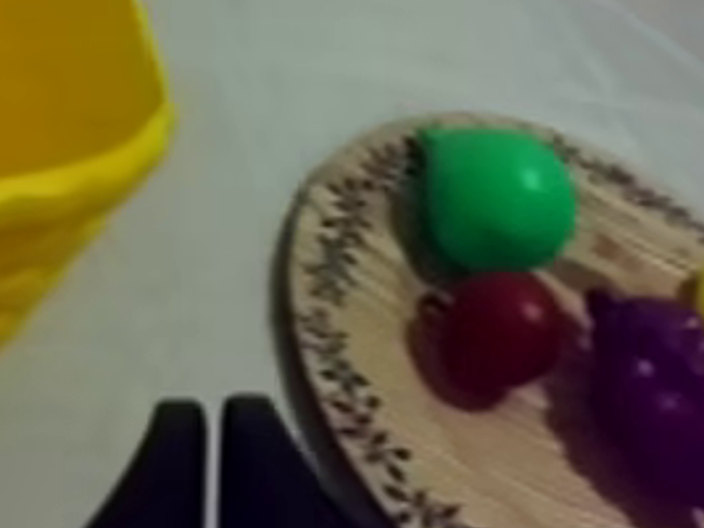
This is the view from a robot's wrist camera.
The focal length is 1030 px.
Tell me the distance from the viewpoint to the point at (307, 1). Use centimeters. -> 59.2
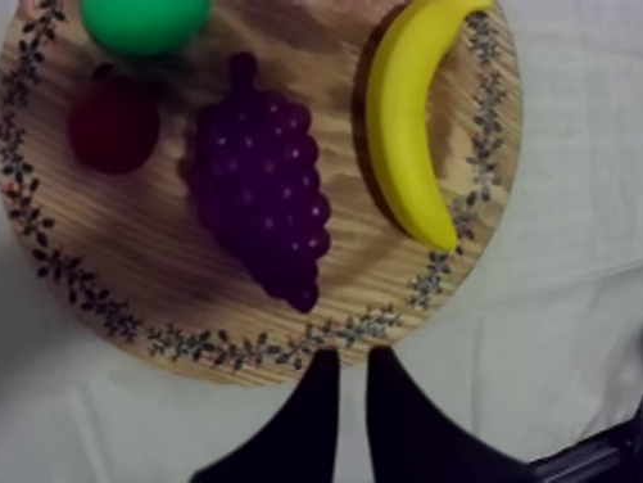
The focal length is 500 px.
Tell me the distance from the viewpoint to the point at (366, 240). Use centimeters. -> 30.2
